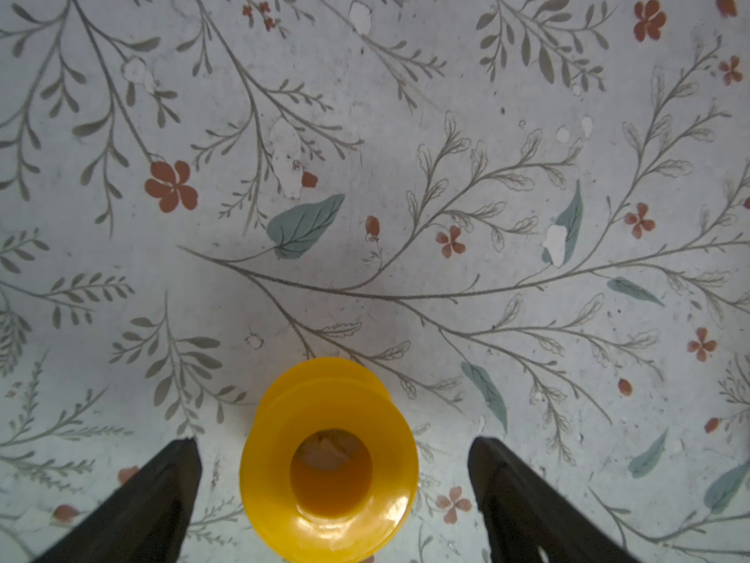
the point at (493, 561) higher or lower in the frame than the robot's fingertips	lower
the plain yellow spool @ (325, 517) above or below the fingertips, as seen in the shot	below
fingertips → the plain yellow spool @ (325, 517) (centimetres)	2.2
